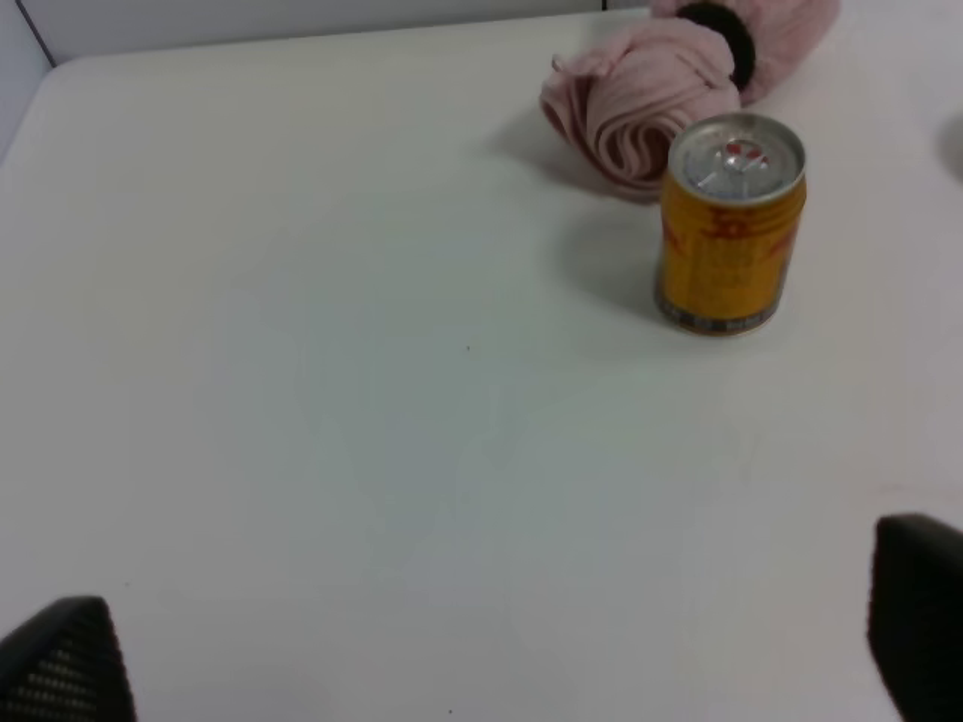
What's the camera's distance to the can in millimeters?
397 mm

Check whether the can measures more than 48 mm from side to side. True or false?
true

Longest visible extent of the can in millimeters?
105 mm

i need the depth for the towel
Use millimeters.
468 mm

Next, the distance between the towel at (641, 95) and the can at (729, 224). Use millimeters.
108 mm

